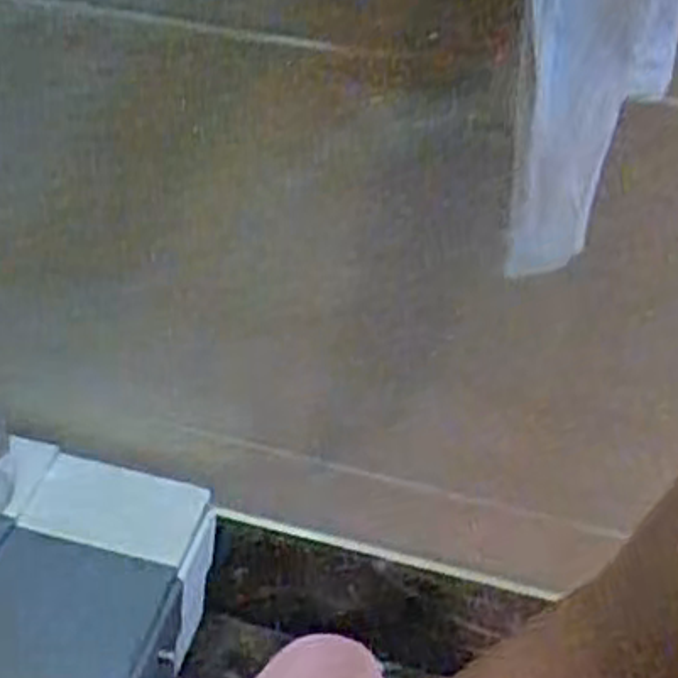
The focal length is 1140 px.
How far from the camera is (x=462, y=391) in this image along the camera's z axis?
2.446 ft

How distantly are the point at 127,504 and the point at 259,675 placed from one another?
0.156m

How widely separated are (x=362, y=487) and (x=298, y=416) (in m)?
0.070

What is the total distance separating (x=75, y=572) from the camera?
73.8cm

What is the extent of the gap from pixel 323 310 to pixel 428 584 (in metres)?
0.230

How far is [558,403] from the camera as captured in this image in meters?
0.709

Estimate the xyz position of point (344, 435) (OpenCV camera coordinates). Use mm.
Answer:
(3, 66, 779)

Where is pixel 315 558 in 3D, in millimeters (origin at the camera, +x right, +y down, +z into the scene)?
(-18, 159, 826)

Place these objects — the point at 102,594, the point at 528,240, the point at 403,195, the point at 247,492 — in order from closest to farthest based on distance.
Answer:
the point at 528,240
the point at 403,195
the point at 102,594
the point at 247,492

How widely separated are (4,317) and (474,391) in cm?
31.7

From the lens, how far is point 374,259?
0.689 metres

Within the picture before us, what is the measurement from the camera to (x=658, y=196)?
0.609 metres

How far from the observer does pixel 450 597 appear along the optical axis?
0.820m

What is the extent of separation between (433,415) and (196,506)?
0.588 feet

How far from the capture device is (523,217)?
551mm

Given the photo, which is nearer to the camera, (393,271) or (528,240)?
(528,240)

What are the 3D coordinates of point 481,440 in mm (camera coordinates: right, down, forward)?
(91, 67, 765)

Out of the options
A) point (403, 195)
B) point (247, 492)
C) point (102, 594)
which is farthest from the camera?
point (247, 492)

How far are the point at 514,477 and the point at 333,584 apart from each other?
159 millimetres

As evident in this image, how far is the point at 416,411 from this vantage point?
0.762 metres

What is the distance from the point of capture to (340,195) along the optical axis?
0.631m

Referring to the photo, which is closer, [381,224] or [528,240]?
[528,240]

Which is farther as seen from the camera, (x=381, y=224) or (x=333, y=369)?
(x=333, y=369)
